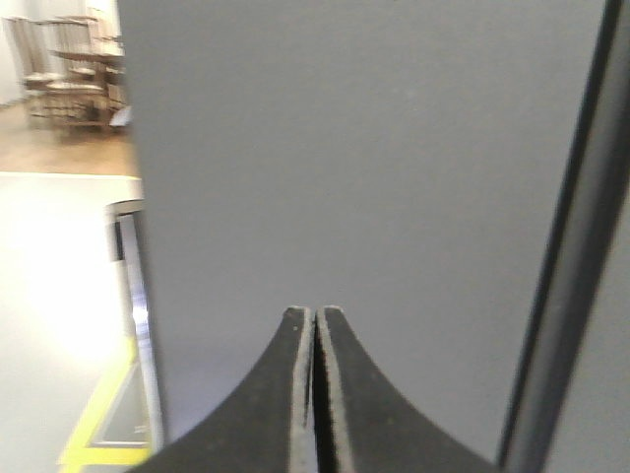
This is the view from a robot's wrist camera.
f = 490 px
Q: So how far away from us is the spot at <184, 357> in this picture (centimetres)? Digits only.
A: 48.7
Q: In the actual world, the spot at <114, 219> is how far from the spot at <218, 377> (centimetres)? Digits only.
A: 42.6
Q: how far away is the spot at <218, 377> from the camera in this shot
Give it in centimetres. Digits only.
A: 49.8
Q: Depth check: is the spot at <52, 265> in front of the spot at <261, 147> from the camera's point of view? Reply YES or NO.
A: NO
Q: whats closer to the camera the spot at <114, 219> or the spot at <250, 435>
A: spot at <250, 435>
Q: I want to know how far the spot at <202, 204> is from the camera. Give it in centimetres. Digits only.
A: 42.0
